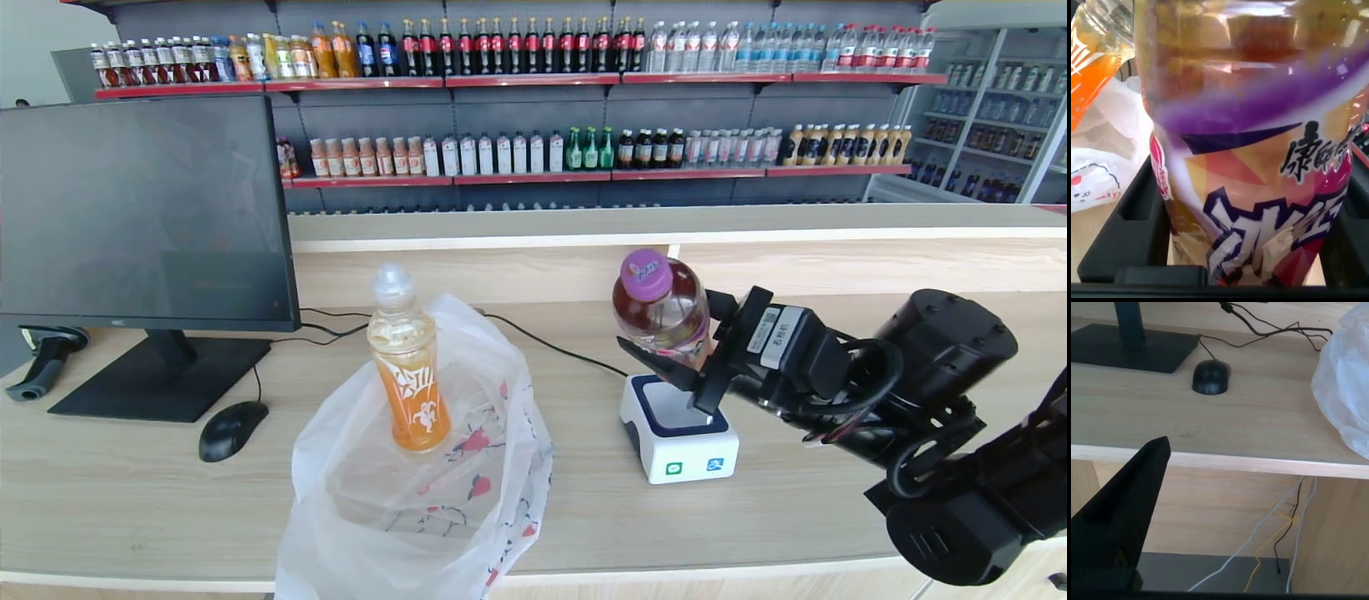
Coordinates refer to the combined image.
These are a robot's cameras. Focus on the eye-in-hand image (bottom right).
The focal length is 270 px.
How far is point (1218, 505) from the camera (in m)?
0.951
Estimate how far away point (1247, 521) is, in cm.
100.1
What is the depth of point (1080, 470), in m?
0.775
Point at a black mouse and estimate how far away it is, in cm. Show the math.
Location: (1212, 377)
Edges: (1192, 377), (1229, 377)
Span in the image = 1229 − 1192 = 37 px
Actual span ≈ 5.0 cm
Distance = focal length × actual span / span in the image = 270 × 5.0 / 37 = 36.5 cm
